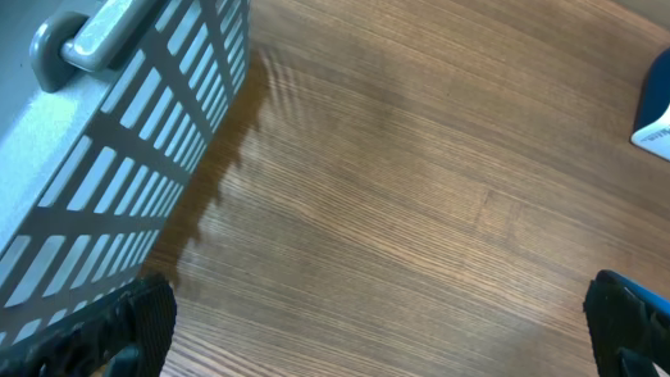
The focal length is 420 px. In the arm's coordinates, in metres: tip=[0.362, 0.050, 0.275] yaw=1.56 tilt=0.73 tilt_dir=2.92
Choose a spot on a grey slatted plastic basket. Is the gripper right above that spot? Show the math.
Grey slatted plastic basket: at (104, 94)
Spot straight below the gripper: (321, 264)
Gap right in the image: about -0.073 m
Gap up in the image: about 0.049 m
Image right, in the arm's axes = (cos(yaw), sin(yaw)) = (cos(1.56), sin(1.56)) = (0.011, 1.000)
Image up, in the arm's axes = (-sin(yaw), cos(yaw)) = (-1.000, 0.011)
Move = gap right * image right + gap up * image up = -0.073 * (0.011, 1.000) + 0.049 * (-1.000, 0.011) = (-0.050, -0.072) m
New position = tip + move = (0.362, 0.050) + (-0.050, -0.072) = (0.312, -0.022) m
Distance to move = sqrt((-0.050)^2 + (-0.072)^2) = 0.088 m
Lined up (within 0.02 m)? 0.088 >= 0.02, so no
